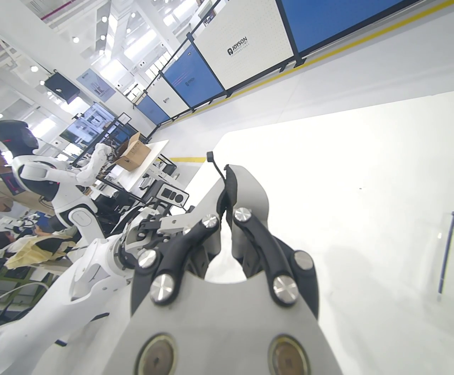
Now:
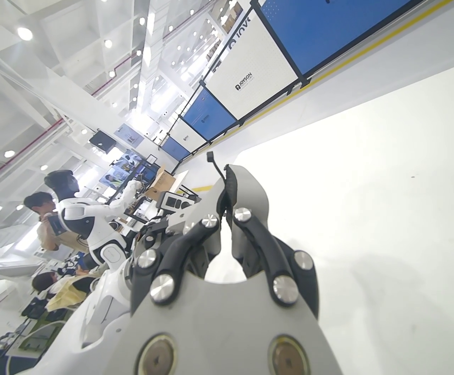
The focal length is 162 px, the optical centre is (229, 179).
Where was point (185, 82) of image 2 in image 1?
[168, 27]
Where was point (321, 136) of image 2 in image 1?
[305, 137]
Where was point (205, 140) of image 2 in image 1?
[187, 107]
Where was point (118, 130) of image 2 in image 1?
[82, 77]
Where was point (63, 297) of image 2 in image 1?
[25, 256]
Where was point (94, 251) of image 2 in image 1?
[61, 214]
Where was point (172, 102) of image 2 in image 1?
[151, 51]
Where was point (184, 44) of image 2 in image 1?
out of view
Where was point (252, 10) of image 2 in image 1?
out of view
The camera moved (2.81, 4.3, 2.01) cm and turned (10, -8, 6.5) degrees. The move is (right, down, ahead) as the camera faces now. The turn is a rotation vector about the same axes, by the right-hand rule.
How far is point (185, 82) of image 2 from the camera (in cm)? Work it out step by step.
Same point in image 1: (168, 27)
Lens distortion: small
Corrected for the turn = (168, 27) rotated by (-10, 8, -6.5) degrees = (186, 83)
Disparity in x = 186 − 185 = 1 px, too small to triangulate
Estimated depth ≈ 535.1 cm
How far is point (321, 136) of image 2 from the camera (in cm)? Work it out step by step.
Same point in image 1: (305, 137)
Lens distortion: small
Corrected for the turn = (305, 137) rotated by (-10, 8, -6.5) degrees = (327, 154)
Disparity in y = 154 − 136 = 18 px
Pixels from centre = 154 − 179 = -25 px
Depth = (focal length × move down − pixels from centre × move ahead) ÷ disparity = (162 × 4.3 − (-25) × 2.01) ÷ 18 = (696.6 − (-50.25)) ÷ 18 = 746.85 ÷ 18 = 41.5 cm
